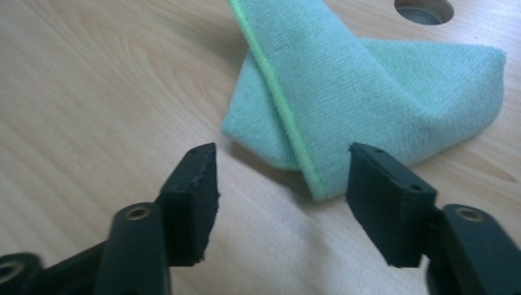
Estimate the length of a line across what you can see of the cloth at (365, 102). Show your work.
Physical size ≈ 17.0 cm
Edge pixels: (232, 95), (499, 111)
Apparent size = √((499 − 232)² + (111 − 95)²) = 267 px
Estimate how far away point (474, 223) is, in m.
0.062
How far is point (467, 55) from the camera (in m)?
0.169
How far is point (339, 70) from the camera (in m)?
0.153
